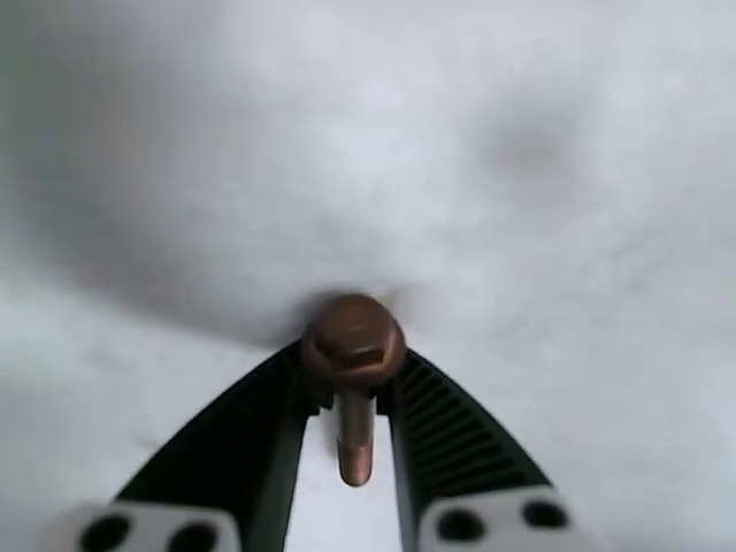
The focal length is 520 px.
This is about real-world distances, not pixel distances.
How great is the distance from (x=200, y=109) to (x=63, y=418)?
10.7 centimetres

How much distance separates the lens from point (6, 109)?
9.0cm

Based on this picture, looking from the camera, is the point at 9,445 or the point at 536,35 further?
the point at 9,445

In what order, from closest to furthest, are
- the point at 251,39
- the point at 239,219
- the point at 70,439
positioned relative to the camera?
the point at 251,39 → the point at 239,219 → the point at 70,439

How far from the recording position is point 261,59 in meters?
0.085

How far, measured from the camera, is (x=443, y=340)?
5.16 inches

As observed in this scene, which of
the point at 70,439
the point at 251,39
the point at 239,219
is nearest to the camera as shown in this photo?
the point at 251,39

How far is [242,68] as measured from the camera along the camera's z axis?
0.086m

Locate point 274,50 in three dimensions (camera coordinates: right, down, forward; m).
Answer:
(-0.015, -0.036, 0.084)

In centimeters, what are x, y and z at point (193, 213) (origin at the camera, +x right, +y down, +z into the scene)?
(-3.5, -1.2, 10.4)

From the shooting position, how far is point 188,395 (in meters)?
0.143

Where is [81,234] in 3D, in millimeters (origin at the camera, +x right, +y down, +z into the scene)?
(-60, -8, 108)

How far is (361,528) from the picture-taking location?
0.198 m

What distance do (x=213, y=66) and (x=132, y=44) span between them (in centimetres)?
1.3

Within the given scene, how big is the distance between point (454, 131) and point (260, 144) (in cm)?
3.5

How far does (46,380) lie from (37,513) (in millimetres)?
83

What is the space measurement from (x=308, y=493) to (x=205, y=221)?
115 mm

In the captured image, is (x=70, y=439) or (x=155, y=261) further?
(x=70, y=439)

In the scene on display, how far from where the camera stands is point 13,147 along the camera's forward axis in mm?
95

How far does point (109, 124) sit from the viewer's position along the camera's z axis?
0.301ft

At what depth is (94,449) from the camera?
0.519ft
